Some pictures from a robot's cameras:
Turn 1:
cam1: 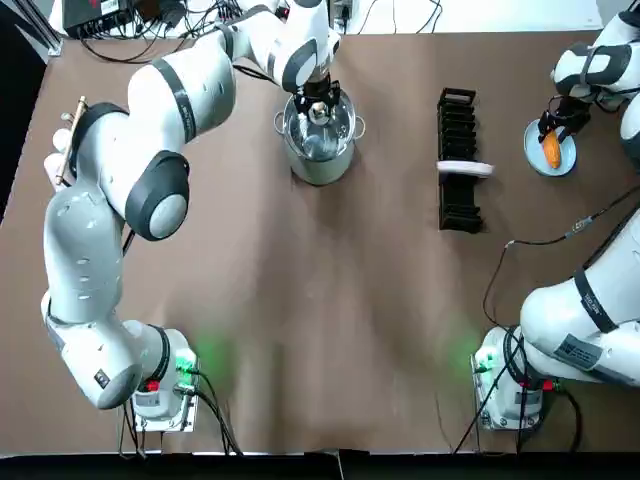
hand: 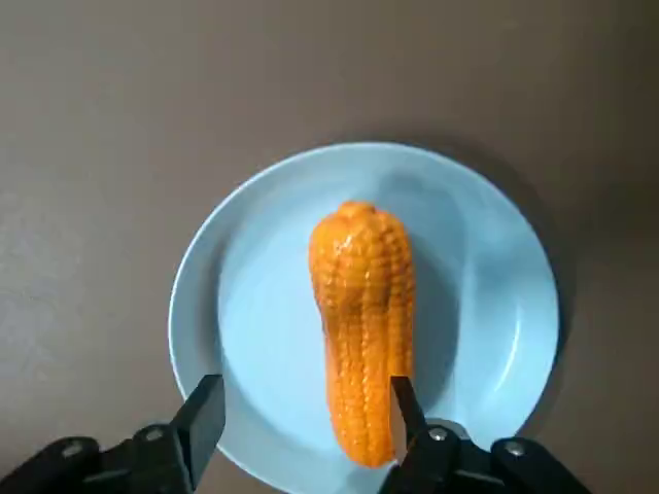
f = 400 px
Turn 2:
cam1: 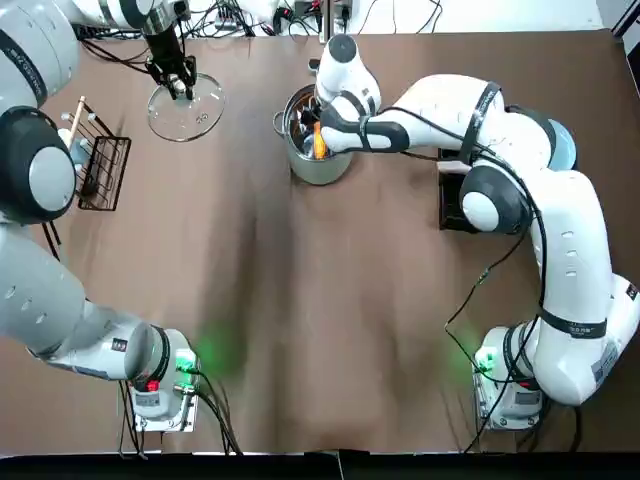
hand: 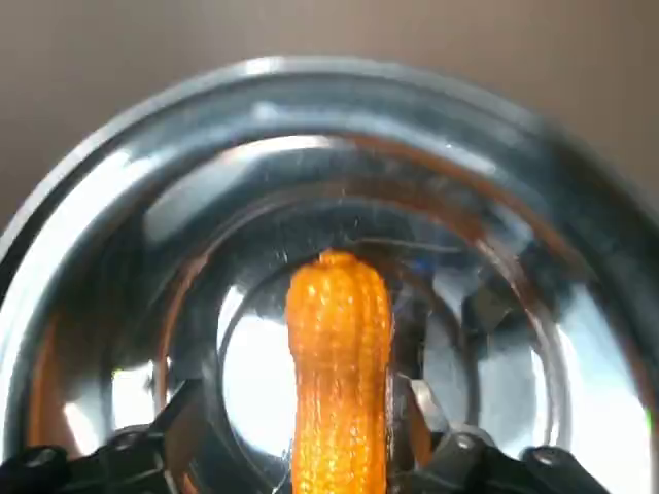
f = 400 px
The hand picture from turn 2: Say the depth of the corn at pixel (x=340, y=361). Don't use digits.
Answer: five inches
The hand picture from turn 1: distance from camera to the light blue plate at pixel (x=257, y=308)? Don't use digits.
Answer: eight inches
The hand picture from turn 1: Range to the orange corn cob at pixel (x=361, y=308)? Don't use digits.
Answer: six inches
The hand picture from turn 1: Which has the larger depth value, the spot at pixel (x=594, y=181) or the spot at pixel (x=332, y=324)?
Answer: the spot at pixel (x=594, y=181)
